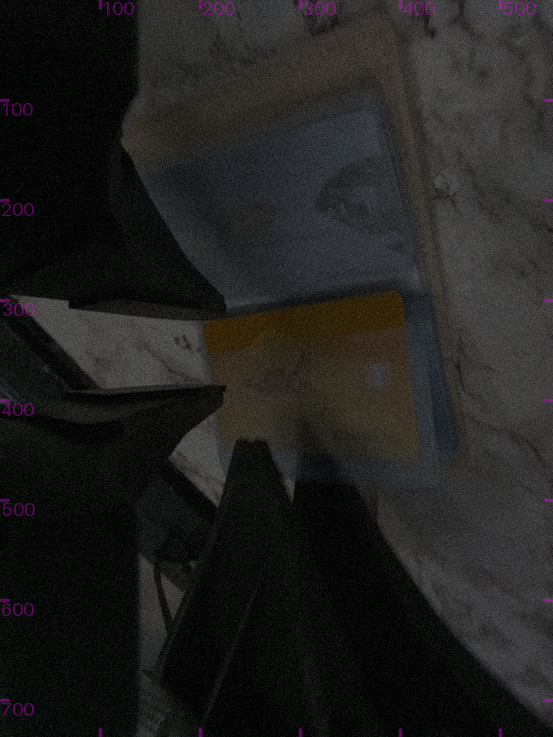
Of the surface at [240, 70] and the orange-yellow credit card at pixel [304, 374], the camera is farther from the orange-yellow credit card at pixel [304, 374].
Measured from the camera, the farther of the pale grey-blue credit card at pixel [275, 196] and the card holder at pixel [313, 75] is the pale grey-blue credit card.
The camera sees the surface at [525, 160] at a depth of 114 millimetres.
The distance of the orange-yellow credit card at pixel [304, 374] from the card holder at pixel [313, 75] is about 90 millimetres.
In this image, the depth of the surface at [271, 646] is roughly 127 millimetres.
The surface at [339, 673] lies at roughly 113 millimetres from the camera.
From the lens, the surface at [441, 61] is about 108 millimetres away.
